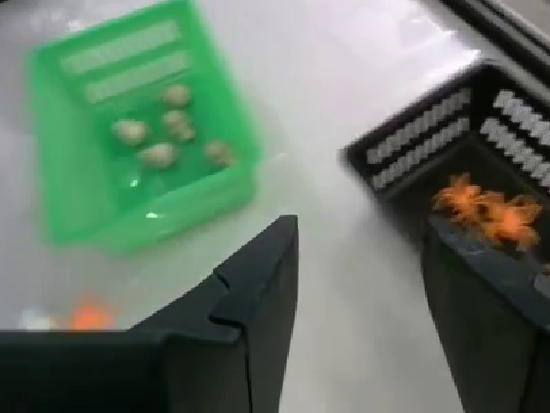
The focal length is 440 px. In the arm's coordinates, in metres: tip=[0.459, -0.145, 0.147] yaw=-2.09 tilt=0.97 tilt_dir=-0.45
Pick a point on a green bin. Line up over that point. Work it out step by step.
Green bin: at (142, 129)
Going straight down, the gripper lands at: (375, 360)
Error right in the image ~ -0.149 m
Error up in the image ~ 0.144 m
Image right, in the arm's axes = (cos(yaw), sin(yaw)) = (cos(-2.09), sin(-2.09)) = (-0.496, -0.868)
Image up, in the arm's axes = (-sin(yaw), cos(yaw)) = (0.868, -0.496)
Move = error right * image right + error up * image up = -0.149 * (-0.496, -0.868) + 0.144 * (0.868, -0.496) = (0.199, 0.058) m
Target = tip + move = (0.459, -0.145) + (0.199, 0.058) = (0.658, -0.087) m
Distance to move = sqrt(0.199**2 + 0.058**2) = 0.207 m
Lined up already (within 0.02 m)? 0.207 >= 0.02, so no
